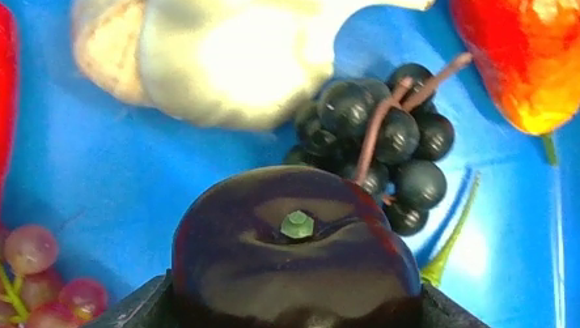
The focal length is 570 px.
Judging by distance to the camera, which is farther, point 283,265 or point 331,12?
point 331,12

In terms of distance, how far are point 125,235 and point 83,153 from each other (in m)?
0.036

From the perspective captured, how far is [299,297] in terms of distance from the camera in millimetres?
113

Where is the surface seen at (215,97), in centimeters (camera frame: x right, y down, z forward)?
(-2.5, -2.2, 19.2)

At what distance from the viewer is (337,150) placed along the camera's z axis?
0.191 metres

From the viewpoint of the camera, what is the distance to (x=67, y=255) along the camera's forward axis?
22.6 centimetres

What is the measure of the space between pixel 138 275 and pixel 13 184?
59mm

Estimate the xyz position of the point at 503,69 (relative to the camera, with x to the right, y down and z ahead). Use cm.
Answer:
(7.5, -3.3, 20.2)

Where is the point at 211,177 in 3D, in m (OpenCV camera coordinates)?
(-0.032, 0.006, 0.231)

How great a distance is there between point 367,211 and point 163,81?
85mm

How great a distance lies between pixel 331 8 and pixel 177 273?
0.109 m

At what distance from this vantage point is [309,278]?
0.376ft

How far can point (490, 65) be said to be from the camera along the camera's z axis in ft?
0.673

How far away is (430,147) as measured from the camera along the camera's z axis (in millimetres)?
198

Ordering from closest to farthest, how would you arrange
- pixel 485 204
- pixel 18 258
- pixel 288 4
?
pixel 288 4 < pixel 18 258 < pixel 485 204

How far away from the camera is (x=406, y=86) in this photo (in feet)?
0.632

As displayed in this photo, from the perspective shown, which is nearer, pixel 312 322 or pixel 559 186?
pixel 312 322

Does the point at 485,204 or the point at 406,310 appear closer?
the point at 406,310

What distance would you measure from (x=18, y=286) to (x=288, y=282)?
13.9 centimetres

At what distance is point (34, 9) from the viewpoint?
8.45 inches

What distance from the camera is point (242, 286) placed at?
0.116 m

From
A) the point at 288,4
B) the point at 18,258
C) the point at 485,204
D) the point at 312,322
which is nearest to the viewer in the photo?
the point at 312,322
